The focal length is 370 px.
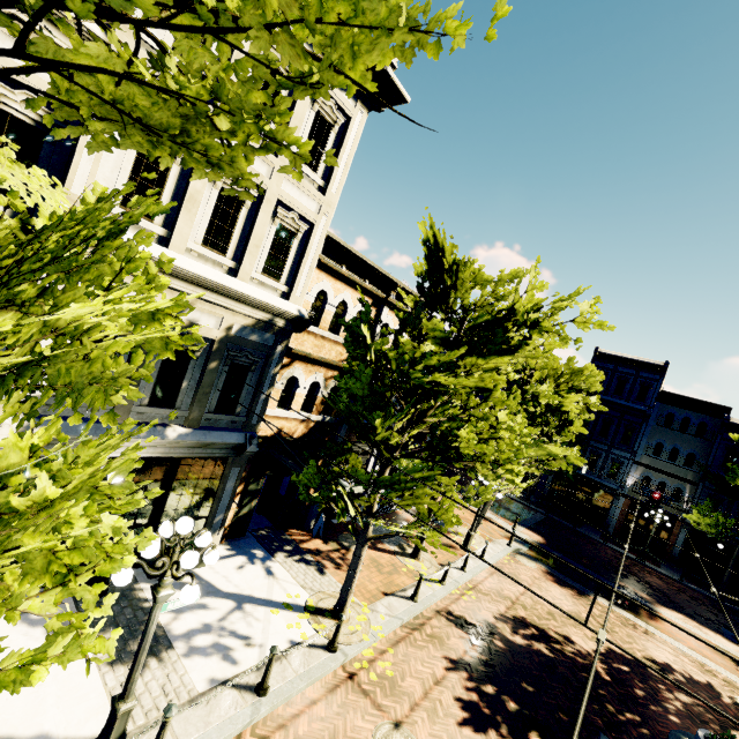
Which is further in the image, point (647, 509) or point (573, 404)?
point (647, 509)

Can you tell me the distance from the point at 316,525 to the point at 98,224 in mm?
12258

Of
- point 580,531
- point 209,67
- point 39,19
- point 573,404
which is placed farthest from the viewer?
point 580,531

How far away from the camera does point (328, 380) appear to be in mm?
12680

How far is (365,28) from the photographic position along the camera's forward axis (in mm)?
2334

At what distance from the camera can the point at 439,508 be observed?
9852 mm

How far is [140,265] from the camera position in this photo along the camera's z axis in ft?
13.5

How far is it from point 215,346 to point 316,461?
636cm

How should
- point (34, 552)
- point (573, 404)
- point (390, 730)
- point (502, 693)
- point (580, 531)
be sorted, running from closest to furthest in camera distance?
1. point (34, 552)
2. point (390, 730)
3. point (502, 693)
4. point (573, 404)
5. point (580, 531)

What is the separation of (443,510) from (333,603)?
4.09 m

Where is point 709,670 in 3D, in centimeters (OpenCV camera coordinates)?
(1300, 1150, 1412)

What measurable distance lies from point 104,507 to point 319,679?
6600 mm

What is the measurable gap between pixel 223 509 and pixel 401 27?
11047mm

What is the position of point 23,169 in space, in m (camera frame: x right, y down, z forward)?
(-4.72, -2.73, 5.04)

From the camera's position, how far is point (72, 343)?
2699 millimetres

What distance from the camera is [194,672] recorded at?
23.1 feet

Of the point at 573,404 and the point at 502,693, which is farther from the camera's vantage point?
the point at 573,404

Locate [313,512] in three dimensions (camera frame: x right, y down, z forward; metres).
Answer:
(-2.09, 5.32, 13.78)

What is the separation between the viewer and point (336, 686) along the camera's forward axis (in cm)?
798

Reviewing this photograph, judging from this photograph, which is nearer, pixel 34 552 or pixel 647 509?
pixel 34 552

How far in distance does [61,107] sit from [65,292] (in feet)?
4.56

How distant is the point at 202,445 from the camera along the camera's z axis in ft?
30.1

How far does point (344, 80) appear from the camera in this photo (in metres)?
2.66
